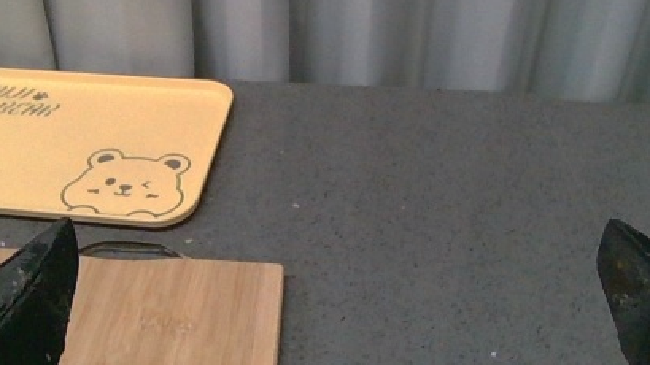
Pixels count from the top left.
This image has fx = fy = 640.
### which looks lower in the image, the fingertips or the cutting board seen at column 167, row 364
The cutting board seen at column 167, row 364.

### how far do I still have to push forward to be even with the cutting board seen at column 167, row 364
Approximately 17.2 cm.

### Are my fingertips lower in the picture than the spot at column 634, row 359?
No.

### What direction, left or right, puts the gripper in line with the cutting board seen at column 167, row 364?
Left.

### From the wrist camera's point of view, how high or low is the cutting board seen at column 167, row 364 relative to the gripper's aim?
26.3 cm down.

